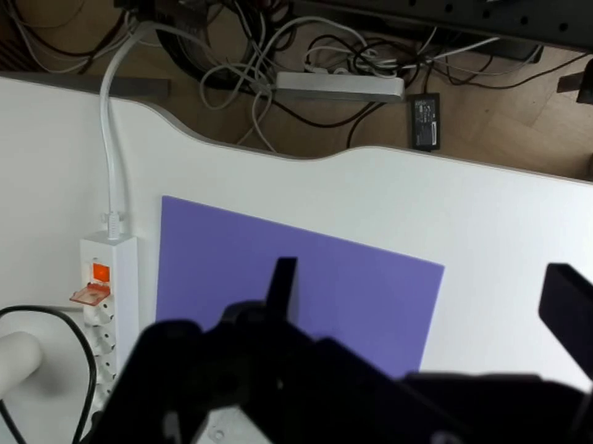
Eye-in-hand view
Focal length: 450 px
### I want the one farther from the camera, point (439,230) or point (29,335).
point (29,335)

### am i right that point (327,56) is further from camera than point (83,23)
Reply YES or NO.
NO

### Is the camera more than 100 centimetres away from point (32,42)? Reply YES or NO.
YES

### Could you estimate how far point (563,250) is from the camera?
about 41.9 centimetres

